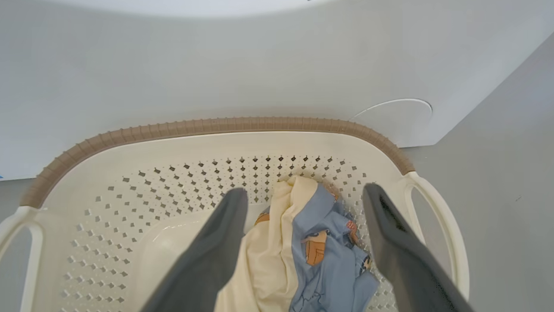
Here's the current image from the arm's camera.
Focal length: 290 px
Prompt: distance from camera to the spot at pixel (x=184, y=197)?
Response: 12.5 in

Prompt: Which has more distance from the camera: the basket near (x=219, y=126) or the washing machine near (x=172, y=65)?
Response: The basket

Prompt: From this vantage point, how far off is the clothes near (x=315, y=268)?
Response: 10.8 in

